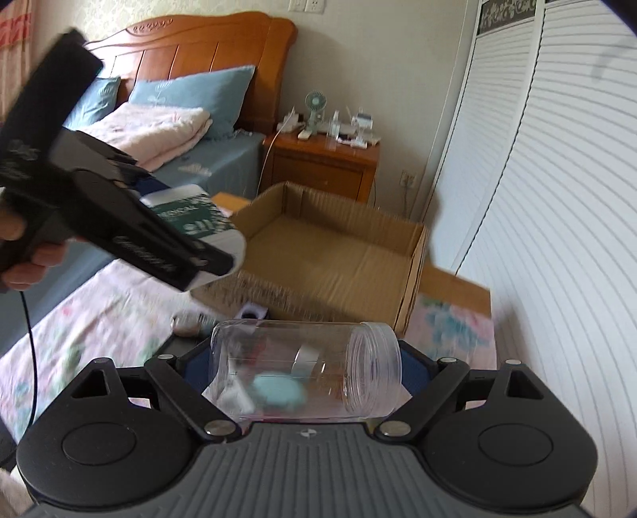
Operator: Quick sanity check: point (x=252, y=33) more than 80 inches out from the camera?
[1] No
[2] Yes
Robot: [1]
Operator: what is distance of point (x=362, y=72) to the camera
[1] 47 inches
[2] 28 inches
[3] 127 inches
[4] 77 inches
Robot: [1]
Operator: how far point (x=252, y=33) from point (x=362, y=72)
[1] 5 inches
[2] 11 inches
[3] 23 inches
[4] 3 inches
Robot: [3]
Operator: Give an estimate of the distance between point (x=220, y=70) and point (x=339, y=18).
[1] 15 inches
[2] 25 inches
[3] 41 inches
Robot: [2]
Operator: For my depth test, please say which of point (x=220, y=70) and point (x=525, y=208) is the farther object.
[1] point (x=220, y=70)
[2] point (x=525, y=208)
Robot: [1]
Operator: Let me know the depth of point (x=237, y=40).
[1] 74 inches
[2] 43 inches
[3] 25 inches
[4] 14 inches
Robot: [2]
